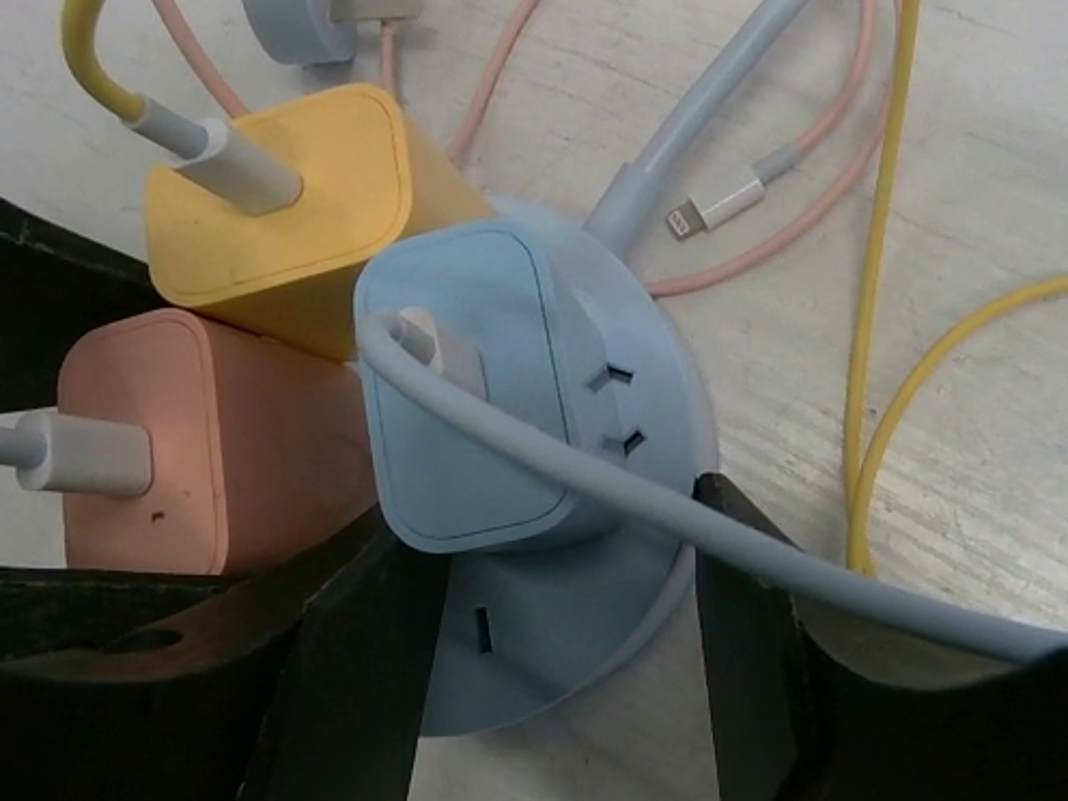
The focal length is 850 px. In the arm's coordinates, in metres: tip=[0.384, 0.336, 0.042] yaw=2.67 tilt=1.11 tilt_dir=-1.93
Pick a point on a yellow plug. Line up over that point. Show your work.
Yellow plug: at (274, 274)
Going straight down, the gripper lands at: (572, 494)
Gap right in the picture ≈ -0.032 m
Gap up in the picture ≈ 0.026 m
Picture right, in the arm's axes = (cos(yaw), sin(yaw)) = (cos(2.67), sin(2.67)) = (-0.891, 0.454)
Picture up, in the arm's axes = (-sin(yaw), cos(yaw)) = (-0.454, -0.891)
Move = gap right × picture right + gap up × picture up = -0.032 × (-0.891, 0.454) + 0.026 × (-0.454, -0.891) = (0.017, -0.038) m
New position = tip + move = (0.384, 0.336) + (0.017, -0.038) = (0.401, 0.298) m
Length of the move = √(0.017² + (-0.038)²) = 0.042 m
Lined up before the move (within 0.02 m)? 0.042 ≥ 0.02, so no
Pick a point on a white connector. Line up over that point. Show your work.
White connector: at (739, 192)
Going straight down, the gripper lands at: (572, 494)
Gap right in the picture ≈ 0.029 m
Gap up in the picture ≈ 0.066 m
Picture right, in the arm's axes = (cos(yaw), sin(yaw)) = (cos(2.67), sin(2.67)) = (-0.891, 0.454)
Picture up, in the arm's axes = (-sin(yaw), cos(yaw)) = (-0.454, -0.891)
Move = gap right × picture right + gap up × picture up = 0.029 × (-0.891, 0.454) + 0.066 × (-0.454, -0.891) = (-0.056, -0.046) m
New position = tip + move = (0.384, 0.336) + (-0.056, -0.046) = (0.328, 0.290) m
Length of the move = √((-0.056)² + (-0.046)²) = 0.072 m
Lined up before the move (within 0.02 m)? 0.072 ≥ 0.02, so no
